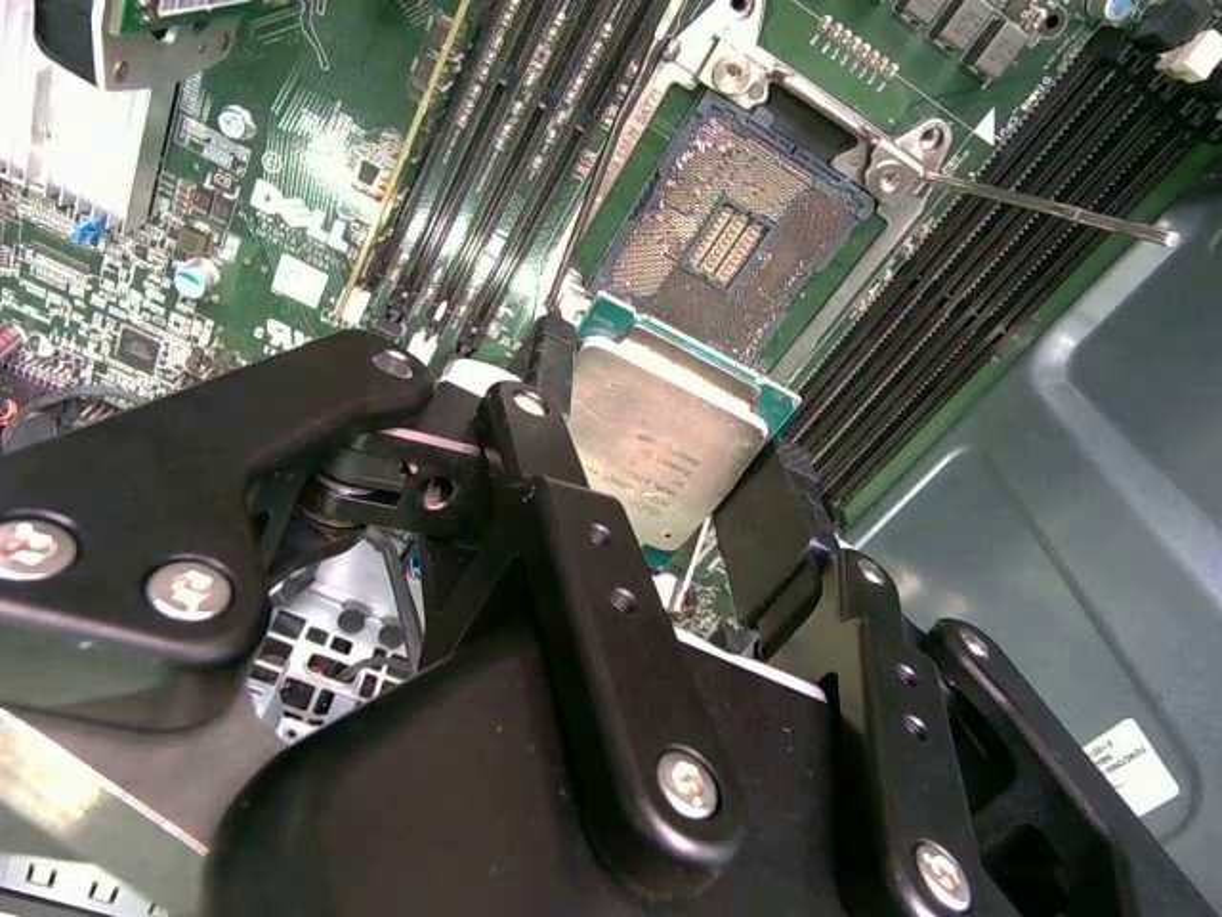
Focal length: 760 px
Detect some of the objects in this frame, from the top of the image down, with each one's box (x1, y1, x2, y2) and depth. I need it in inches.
1. silver metal heatsink: [0, 0, 174, 227]; 7.1 in
2. green motherboard: [0, 0, 1218, 518]; 7.4 in
3. black RAM slot: [790, 40, 1218, 504]; 7.0 in

